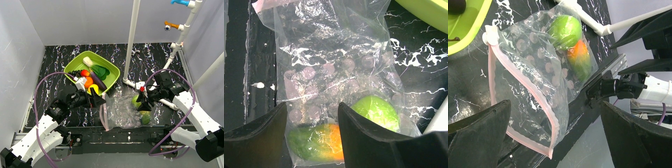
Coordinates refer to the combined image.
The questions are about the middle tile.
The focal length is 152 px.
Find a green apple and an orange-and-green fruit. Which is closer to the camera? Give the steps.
Green apple: pixel (375, 112), depth ≈ 22.0 cm
Orange-and-green fruit: pixel (315, 141), depth ≈ 24.6 cm
Compare the depths: 22.0 < 24.6
Answer: green apple
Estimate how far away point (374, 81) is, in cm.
29.4
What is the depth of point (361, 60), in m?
0.302
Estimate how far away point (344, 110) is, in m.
0.120
